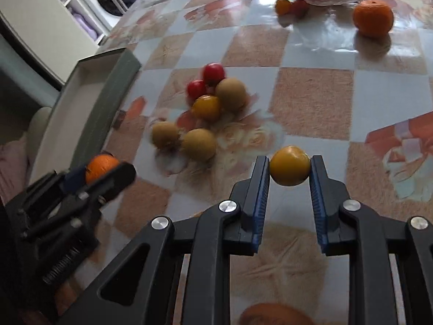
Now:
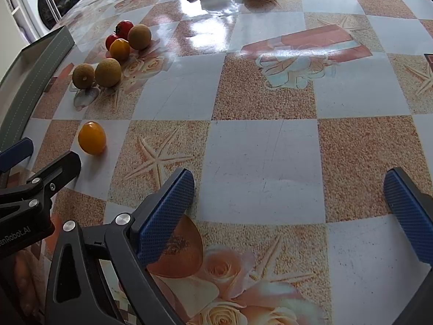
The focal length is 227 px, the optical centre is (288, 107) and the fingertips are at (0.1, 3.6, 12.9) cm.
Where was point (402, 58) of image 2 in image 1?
out of view
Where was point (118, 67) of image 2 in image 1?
[212, 138]
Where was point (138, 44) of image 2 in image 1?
[232, 106]
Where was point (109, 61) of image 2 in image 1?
[200, 134]
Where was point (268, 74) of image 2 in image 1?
[395, 181]
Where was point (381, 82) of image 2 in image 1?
out of view
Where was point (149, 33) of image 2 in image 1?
[243, 88]
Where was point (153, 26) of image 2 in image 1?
[244, 68]
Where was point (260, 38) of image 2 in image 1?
[386, 121]
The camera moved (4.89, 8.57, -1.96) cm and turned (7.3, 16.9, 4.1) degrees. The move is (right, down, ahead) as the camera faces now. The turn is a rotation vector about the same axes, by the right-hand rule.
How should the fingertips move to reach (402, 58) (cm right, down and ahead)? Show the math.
Match in image 1: out of view, so can't triangulate
Depth: about 17.3 cm
Right of the camera: about 9.8 cm
Down from the camera: about -4.2 cm
Offset = (right, down, depth) - fingertips = (9.8, -4.2, 17.3) - (0.1, 3.6, 12.9) = (9.7, -7.8, 4.4) cm
Between the fingers? no
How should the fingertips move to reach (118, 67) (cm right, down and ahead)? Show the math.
Match in image 1: (212, 138)
Lens distortion: too large to triangulate
Depth: about 15.3 cm
Right of the camera: about -14.7 cm
Down from the camera: about -3.5 cm
Offset = (right, down, depth) - fingertips = (-14.7, -3.5, 15.3) - (0.1, 3.6, 12.9) = (-14.8, -7.1, 2.4) cm
Between the fingers? no
